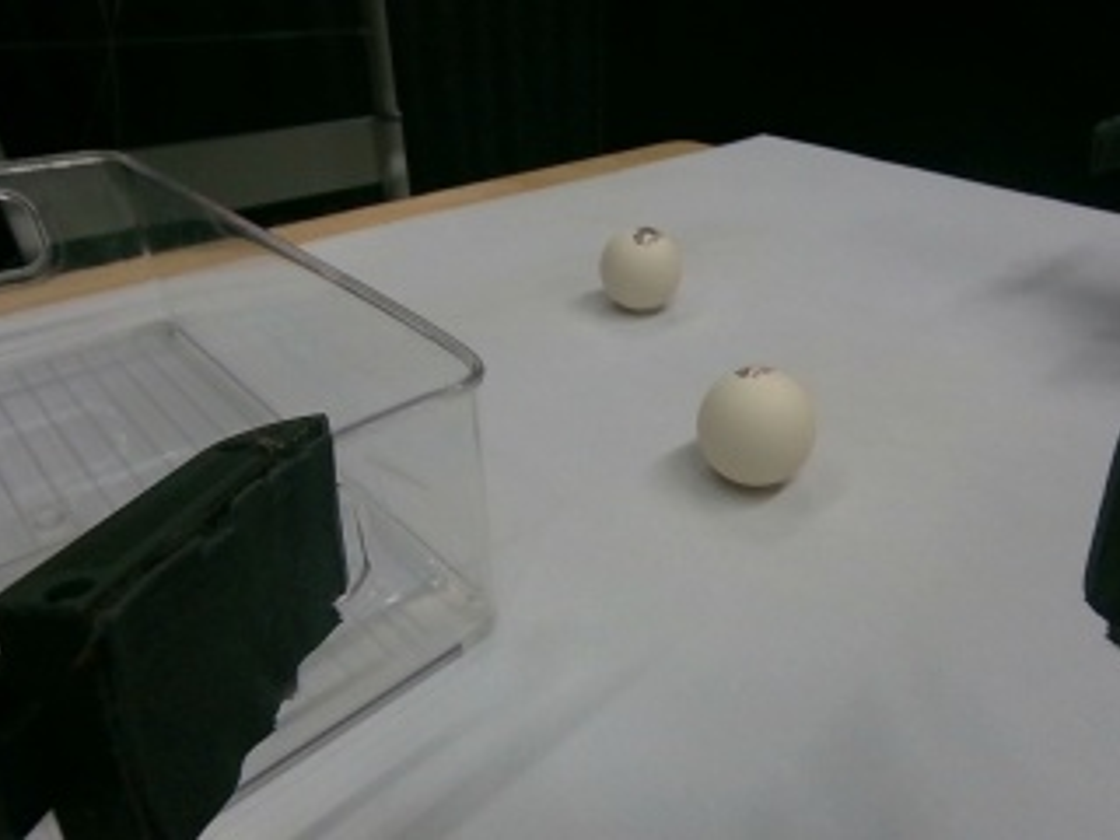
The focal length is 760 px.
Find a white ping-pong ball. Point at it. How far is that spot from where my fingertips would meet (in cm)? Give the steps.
Where the fingertips would meet: pixel (708, 470), depth ≈ 11.4 cm
White ping-pong ball: pixel (754, 418), depth ≈ 24.6 cm
Ahead = object depth - fingertip depth = 24.6 - 11.4 = 13.2 cm
Right of the fingertips ≈ 2.6 cm
Down from the fingertips ≈ -0.8 cm
Total distance = sqrt(ahead^2 + right^2 + down^2) = sqrt(13.2^2 + 2.6^2 + (-0.8)^2) = 13.5 cm
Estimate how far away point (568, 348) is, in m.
0.347
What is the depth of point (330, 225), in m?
0.527
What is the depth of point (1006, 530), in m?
0.252
